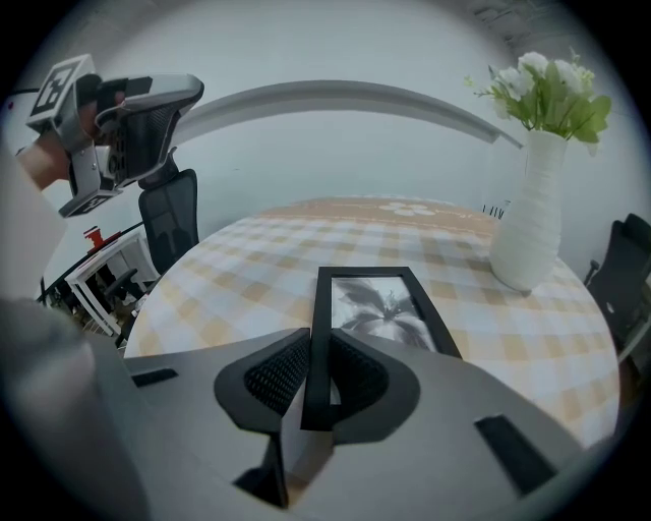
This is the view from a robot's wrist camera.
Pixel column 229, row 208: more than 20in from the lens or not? Yes
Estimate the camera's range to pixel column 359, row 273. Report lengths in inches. That's 6.7in.
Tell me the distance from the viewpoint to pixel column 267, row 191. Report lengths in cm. The camera is 112.1cm from pixel column 267, row 191.
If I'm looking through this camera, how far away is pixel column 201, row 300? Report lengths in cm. 18.5cm from the camera.
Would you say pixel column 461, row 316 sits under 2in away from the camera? No
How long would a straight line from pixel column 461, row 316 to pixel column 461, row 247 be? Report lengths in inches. That's roughly 7.2in.
